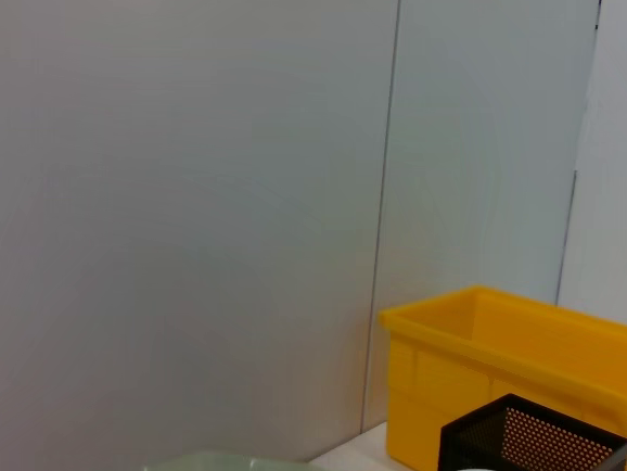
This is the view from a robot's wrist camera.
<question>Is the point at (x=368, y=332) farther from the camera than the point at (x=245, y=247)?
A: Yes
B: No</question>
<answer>A: Yes</answer>
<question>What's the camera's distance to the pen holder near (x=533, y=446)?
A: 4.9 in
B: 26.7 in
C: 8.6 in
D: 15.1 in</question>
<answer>D: 15.1 in</answer>
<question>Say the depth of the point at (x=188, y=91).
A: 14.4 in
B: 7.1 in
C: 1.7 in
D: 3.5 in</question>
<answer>A: 14.4 in</answer>
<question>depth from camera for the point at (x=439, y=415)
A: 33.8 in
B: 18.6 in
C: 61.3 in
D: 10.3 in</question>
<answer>B: 18.6 in</answer>
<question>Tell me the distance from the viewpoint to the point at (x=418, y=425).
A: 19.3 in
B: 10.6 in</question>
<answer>A: 19.3 in</answer>
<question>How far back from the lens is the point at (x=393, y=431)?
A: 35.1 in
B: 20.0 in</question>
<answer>B: 20.0 in</answer>
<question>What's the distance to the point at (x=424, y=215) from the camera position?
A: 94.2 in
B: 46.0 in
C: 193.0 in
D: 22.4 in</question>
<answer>D: 22.4 in</answer>
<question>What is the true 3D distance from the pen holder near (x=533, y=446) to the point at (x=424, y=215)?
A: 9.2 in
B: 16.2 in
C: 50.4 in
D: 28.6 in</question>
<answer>A: 9.2 in</answer>
